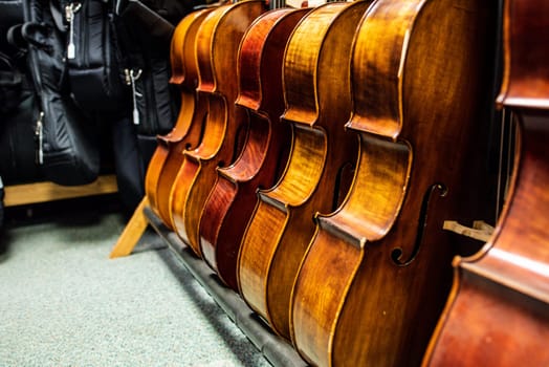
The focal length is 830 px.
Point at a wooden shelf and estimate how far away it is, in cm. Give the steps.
Location: (57, 191)
Edge pixels: (4, 196), (116, 185)
Size in the image = √((116 − 4)² + (196 − 185)²) = 113 px
True size ≈ 47.0 cm
Depth = focal length × true size ÷ size in the image = 830 × 47.0 ÷ 113 = 345.2 cm
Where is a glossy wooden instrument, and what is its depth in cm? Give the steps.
Location: (184, 120)
Edge pixels: (163, 222), (197, 11)
Size in the image = √((197 − 163)² + (222 − 11)²) = 214 px
True size ≈ 71.9 cm
Depth = focal length × true size ÷ size in the image = 830 × 71.9 ÷ 214 = 278.9 cm
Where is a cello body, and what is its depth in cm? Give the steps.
Location: (256, 145)
Edge pixels: (220, 277), (281, 8)
Size in the image = √((281 − 220)² + (277 − 8)²) = 276 px
True size ≈ 76.3 cm
Depth = focal length × true size ÷ size in the image = 830 × 76.3 ÷ 276 = 229.5 cm
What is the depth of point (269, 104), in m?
2.262
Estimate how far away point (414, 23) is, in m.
1.755
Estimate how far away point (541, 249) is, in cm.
155.2
